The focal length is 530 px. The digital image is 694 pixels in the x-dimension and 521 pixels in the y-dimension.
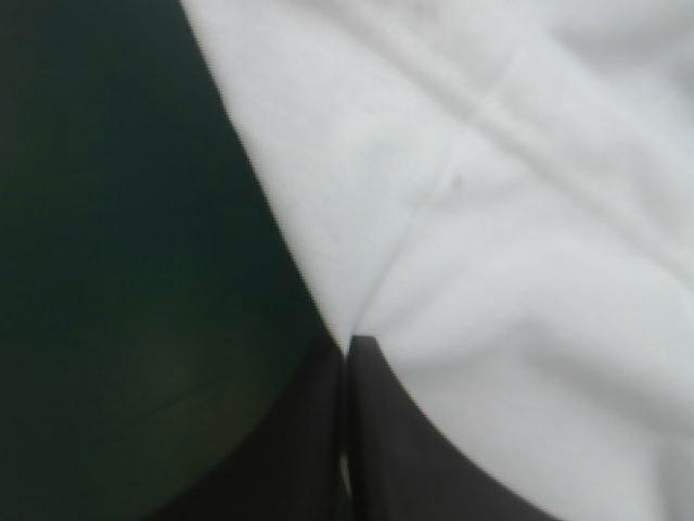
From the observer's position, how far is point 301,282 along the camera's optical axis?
0.504 ft

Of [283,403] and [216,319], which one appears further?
[216,319]

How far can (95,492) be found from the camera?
6.45 inches

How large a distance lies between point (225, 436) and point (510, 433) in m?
0.083

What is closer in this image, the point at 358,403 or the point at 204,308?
the point at 358,403

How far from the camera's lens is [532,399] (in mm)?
156

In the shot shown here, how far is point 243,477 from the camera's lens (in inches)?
2.66

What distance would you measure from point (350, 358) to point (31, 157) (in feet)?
0.357

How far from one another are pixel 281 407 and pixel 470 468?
0.102ft

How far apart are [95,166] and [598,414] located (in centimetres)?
15.9

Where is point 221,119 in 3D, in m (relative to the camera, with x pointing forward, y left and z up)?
(0.148, 0.033, 0.031)

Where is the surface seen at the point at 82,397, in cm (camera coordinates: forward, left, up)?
(16.0, 7.6, -4.8)

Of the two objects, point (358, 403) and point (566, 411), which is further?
point (566, 411)

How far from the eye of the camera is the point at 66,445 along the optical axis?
0.162 meters

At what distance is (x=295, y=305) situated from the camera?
155 mm

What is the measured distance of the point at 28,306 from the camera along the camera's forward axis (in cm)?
15.6

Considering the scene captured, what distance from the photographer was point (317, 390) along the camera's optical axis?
0.300 feet
